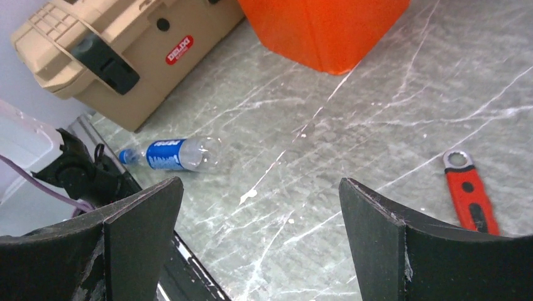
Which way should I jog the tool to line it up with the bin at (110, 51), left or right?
left
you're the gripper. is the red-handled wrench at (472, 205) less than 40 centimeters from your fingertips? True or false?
true
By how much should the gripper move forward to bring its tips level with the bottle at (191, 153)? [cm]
The bottle at (191, 153): 19.8 centimeters.
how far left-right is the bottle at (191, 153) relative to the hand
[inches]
I'd say 4.9 inches left.
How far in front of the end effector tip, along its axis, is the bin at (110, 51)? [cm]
Roughly 33.9 centimeters.
